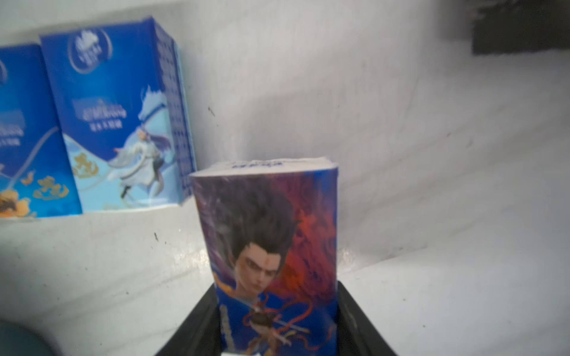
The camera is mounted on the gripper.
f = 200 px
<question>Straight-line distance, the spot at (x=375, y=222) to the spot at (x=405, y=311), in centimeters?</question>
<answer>5.6 cm.</answer>
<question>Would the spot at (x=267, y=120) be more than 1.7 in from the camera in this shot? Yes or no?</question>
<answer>Yes.</answer>
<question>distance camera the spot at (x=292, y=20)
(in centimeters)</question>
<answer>9.6 cm.</answer>
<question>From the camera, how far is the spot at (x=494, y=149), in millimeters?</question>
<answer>98 mm.</answer>
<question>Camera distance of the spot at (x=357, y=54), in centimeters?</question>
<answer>9.6 cm.</answer>
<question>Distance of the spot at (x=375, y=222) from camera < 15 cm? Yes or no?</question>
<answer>Yes.</answer>
